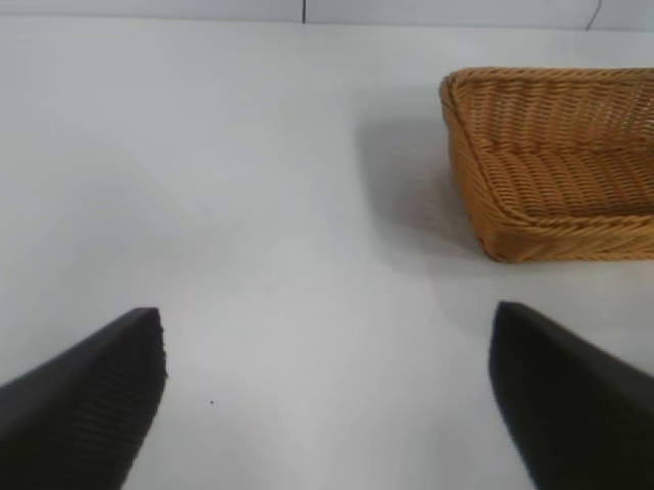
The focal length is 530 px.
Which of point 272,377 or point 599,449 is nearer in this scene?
point 599,449

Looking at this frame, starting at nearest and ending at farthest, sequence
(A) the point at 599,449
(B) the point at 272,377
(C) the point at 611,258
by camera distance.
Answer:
(A) the point at 599,449 < (B) the point at 272,377 < (C) the point at 611,258

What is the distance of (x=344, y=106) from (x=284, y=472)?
1.195 feet

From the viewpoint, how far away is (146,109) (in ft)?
1.697

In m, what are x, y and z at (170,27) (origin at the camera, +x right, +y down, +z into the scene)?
(-0.191, -0.240, 0.622)

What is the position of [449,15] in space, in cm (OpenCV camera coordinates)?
(14.9, -27.8, 68.3)

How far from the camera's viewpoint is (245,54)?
23.53 inches

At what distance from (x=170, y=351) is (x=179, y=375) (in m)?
0.019

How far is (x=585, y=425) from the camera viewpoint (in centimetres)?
8.5

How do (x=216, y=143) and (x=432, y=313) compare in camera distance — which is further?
(x=216, y=143)

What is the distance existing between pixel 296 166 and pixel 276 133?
0.170ft

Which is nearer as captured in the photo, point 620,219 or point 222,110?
point 620,219

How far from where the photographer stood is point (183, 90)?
544 millimetres

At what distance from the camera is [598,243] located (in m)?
0.401

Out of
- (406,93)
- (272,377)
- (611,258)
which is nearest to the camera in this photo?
(272,377)

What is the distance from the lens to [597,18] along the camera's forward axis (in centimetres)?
71.1

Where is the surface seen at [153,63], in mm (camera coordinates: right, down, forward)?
(-193, -180, 570)

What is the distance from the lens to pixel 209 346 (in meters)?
0.355

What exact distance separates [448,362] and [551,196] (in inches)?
8.30

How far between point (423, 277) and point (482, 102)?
198mm

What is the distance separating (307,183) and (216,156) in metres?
0.088

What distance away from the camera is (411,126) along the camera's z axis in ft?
1.763

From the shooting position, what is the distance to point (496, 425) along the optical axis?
0.336m
